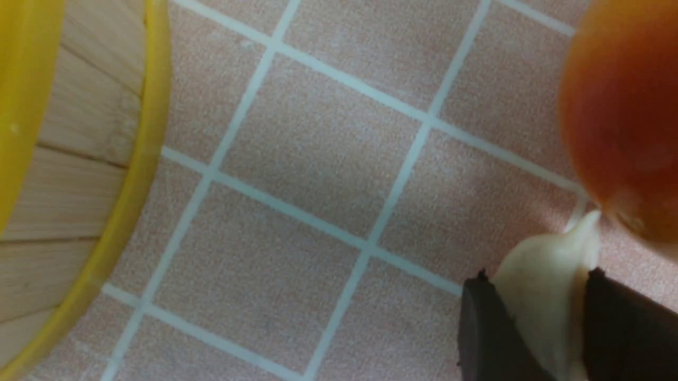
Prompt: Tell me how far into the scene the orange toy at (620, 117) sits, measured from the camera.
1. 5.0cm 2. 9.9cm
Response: 2

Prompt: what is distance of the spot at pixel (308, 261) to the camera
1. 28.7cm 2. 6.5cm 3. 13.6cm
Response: 3

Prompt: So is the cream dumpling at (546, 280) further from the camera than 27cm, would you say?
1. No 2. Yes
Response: 1

